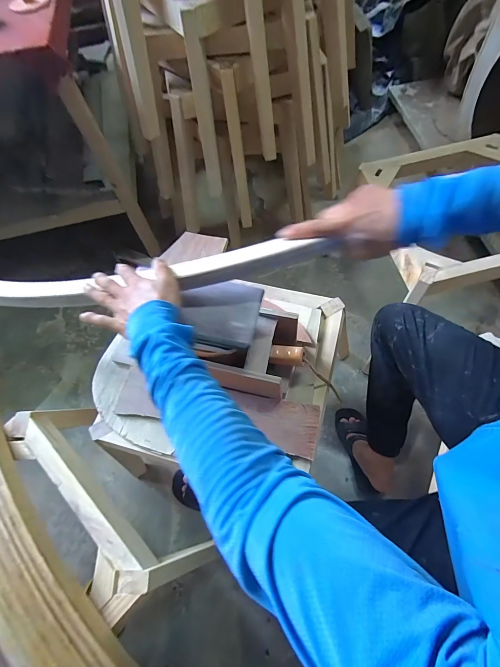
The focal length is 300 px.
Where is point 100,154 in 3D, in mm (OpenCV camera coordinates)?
(-425, -511, 974)

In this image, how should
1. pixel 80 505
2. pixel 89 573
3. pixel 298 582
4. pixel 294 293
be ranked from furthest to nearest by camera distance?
pixel 89 573 → pixel 294 293 → pixel 80 505 → pixel 298 582

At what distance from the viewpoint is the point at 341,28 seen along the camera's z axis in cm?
94.4

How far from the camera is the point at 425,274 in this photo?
2.325ft

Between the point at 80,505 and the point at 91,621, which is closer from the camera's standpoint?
the point at 91,621

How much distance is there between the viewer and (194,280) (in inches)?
17.65

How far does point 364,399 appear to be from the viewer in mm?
952

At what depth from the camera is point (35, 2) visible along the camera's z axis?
0.836m

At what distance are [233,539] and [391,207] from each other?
39.2cm

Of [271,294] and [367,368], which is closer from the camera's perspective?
[271,294]

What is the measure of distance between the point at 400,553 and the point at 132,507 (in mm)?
957

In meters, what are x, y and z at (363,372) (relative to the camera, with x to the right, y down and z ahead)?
(0.401, 0.146, 1.000)

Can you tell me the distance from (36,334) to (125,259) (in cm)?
44.6

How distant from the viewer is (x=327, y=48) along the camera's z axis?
3.192ft

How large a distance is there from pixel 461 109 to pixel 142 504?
1905 mm

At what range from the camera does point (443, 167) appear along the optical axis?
3.111 feet

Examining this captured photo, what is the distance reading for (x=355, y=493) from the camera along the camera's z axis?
32.02 inches

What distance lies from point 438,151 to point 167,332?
1.015 m

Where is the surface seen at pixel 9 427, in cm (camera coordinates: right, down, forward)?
(-50.5, 20.9, 66.4)

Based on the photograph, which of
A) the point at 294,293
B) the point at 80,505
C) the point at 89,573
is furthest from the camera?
the point at 89,573

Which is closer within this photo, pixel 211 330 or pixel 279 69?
pixel 211 330

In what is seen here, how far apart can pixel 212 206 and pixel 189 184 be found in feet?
0.473

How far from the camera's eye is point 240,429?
28.3 centimetres
